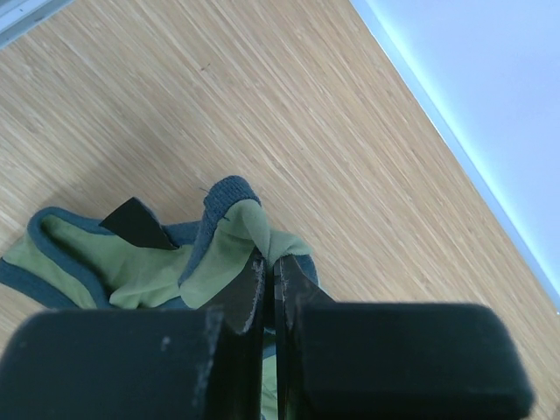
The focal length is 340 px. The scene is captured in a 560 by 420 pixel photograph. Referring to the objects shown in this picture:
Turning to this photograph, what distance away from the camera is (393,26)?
1.395 ft

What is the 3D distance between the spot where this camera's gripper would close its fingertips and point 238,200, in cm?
2.9

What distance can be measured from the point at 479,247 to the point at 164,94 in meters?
0.471

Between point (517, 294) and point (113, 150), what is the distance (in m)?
0.604

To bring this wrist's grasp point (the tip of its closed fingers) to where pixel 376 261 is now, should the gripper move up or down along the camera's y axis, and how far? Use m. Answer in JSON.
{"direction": "down", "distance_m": 0.043}

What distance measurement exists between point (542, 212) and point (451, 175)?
144 millimetres

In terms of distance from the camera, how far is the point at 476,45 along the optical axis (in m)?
0.377

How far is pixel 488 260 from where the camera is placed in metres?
0.510

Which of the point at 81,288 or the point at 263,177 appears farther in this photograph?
the point at 263,177

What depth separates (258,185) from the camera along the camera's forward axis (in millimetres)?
364

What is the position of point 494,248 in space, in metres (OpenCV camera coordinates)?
(0.325, 0.055, 0.517)

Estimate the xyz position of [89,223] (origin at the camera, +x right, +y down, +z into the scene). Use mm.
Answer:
(-162, 10, 289)

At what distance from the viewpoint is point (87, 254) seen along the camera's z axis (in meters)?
0.288

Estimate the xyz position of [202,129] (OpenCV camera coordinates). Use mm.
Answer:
(-78, -81, 340)

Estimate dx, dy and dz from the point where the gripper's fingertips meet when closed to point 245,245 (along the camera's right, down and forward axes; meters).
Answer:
(-0.013, -0.003, 0.007)

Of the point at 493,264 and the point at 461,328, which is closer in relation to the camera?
the point at 461,328

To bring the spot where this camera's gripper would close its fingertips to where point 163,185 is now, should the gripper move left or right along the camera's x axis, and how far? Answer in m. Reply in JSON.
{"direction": "left", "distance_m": 0.108}

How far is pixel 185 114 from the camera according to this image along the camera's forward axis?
13.13 inches

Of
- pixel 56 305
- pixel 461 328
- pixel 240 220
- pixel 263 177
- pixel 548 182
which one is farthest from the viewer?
pixel 548 182

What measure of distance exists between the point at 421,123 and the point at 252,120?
0.239m

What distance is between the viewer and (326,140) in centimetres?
39.8

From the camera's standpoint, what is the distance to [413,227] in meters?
0.451

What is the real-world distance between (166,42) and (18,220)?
0.673 feet

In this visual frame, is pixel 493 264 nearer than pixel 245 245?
No

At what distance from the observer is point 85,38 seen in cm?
29.9

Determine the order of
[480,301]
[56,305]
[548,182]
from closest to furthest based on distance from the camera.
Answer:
[56,305] → [548,182] → [480,301]

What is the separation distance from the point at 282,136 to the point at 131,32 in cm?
17.4
